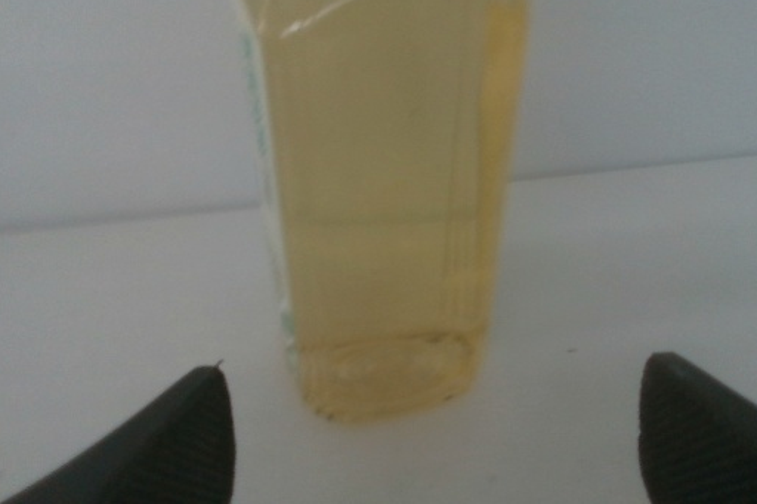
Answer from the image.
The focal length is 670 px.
Measured against the claw, the bottle lies left.
The fingertips would draw even with the bottle after a forward move of 10.5 cm.
